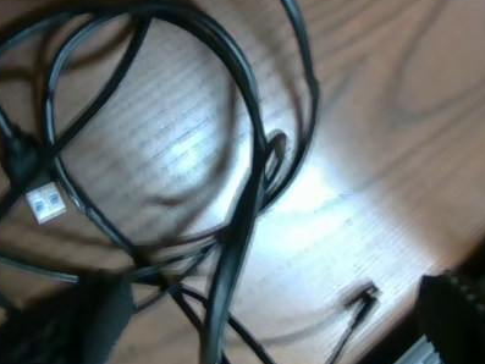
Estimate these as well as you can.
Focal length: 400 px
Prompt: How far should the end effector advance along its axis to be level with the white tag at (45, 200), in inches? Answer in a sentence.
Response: Looking down the gripper's axis, the fingertips are behind the white tag at (45, 200) by 2.7 in.

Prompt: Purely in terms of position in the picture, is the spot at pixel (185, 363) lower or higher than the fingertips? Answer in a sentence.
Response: In the picture, the spot at pixel (185, 363) appears lower than the fingertips.

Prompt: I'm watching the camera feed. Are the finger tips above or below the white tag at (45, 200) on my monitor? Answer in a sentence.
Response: The finger tips appear below the white tag at (45, 200) in the picture.

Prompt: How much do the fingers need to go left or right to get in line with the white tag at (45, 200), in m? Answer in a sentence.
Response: To be in line with the white tag at (45, 200), the fingertips should slide 0.097 m to the left.

